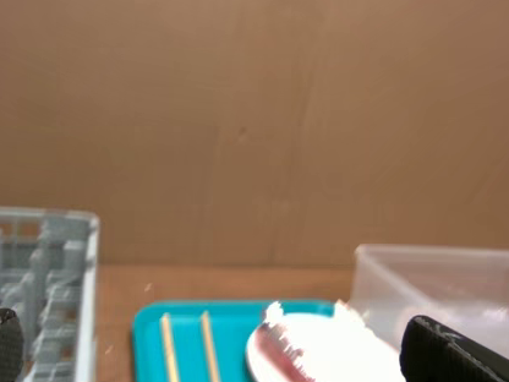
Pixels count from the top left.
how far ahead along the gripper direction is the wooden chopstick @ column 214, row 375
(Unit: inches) 8.4 inches
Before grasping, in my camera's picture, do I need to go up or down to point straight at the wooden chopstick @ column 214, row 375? down
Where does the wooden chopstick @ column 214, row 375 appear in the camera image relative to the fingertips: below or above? below
